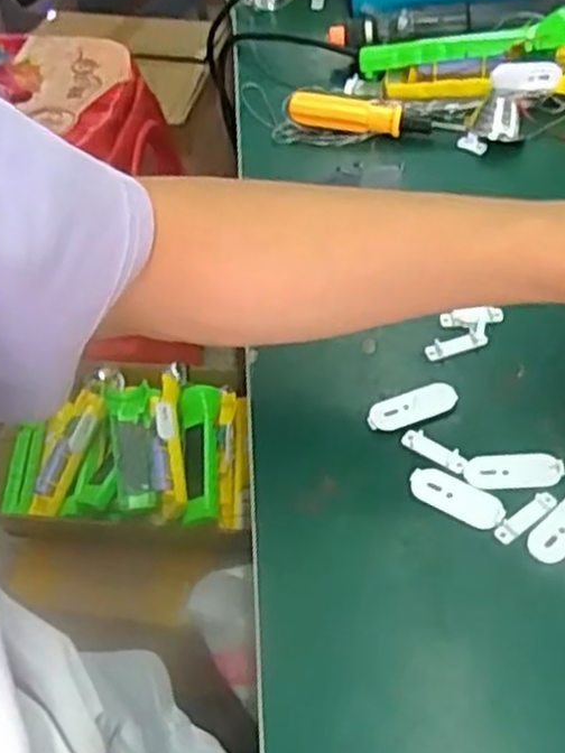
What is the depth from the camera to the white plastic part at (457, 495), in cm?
40.5
